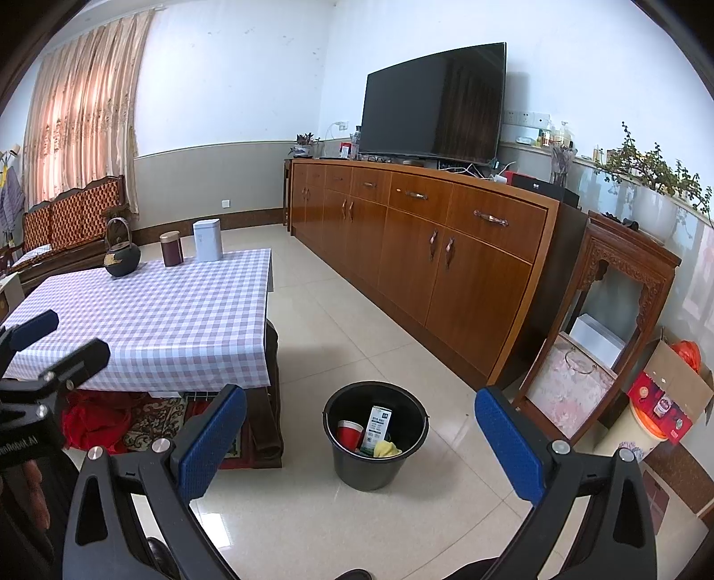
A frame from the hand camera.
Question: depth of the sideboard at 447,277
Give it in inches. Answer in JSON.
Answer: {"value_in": 39.7}

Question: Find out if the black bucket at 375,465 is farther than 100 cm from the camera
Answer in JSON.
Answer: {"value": false}

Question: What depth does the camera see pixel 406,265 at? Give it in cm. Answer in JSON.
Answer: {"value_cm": 121.4}

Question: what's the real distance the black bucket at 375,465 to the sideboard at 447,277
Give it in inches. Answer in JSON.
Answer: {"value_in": 29.0}

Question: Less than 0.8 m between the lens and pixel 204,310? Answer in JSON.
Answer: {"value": true}

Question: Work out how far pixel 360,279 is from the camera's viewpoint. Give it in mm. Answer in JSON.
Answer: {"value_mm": 1593}

